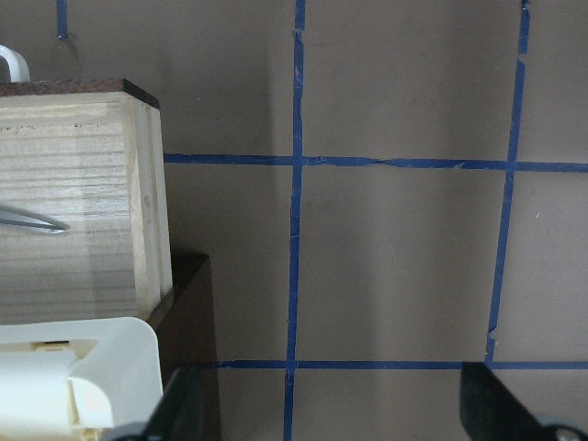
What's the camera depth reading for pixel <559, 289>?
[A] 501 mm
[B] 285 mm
[A] 501 mm
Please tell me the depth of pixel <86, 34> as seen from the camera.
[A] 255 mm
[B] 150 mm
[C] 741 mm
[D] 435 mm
[D] 435 mm
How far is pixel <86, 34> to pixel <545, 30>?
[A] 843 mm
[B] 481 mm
[B] 481 mm
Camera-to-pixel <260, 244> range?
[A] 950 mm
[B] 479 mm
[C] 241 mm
[B] 479 mm
